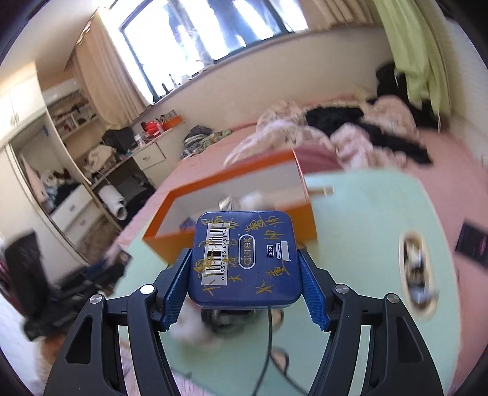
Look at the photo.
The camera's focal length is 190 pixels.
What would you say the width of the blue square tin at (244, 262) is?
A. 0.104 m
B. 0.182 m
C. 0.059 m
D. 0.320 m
C.
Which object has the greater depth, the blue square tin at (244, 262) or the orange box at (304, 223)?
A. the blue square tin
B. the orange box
B.
